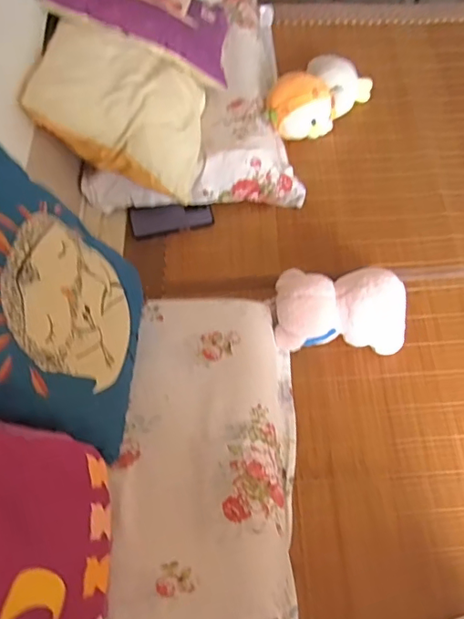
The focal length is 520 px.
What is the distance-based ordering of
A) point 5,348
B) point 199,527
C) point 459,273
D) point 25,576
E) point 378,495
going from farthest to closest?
point 459,273
point 378,495
point 199,527
point 5,348
point 25,576

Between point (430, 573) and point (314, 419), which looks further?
point (314, 419)

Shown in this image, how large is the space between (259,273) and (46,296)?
466mm

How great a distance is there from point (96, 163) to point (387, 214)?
0.58 meters

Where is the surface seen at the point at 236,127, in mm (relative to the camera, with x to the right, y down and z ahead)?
(14, -373, 1133)

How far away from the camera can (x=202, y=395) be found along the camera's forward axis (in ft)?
2.68

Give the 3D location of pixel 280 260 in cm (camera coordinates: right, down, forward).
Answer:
(9.8, -9.5, 104.5)

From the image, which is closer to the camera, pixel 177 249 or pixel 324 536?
pixel 324 536

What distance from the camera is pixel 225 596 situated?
66.2 centimetres

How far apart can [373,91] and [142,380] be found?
94.8 centimetres

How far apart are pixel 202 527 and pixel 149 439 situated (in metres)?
0.16

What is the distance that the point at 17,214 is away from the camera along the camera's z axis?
69.3 centimetres

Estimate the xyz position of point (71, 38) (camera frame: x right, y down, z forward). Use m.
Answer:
(-0.275, -0.467, 1.008)

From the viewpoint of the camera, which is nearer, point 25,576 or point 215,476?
point 25,576

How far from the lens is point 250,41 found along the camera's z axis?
1324mm

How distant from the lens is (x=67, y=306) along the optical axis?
687mm

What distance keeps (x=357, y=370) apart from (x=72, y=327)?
1.600ft

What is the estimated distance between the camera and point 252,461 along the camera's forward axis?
29.59 inches

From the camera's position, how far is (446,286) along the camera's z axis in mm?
981

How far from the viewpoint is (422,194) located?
1.10 metres

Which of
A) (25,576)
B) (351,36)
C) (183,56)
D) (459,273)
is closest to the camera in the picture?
(25,576)

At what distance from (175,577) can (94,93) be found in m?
0.80

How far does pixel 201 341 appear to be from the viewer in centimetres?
86.0
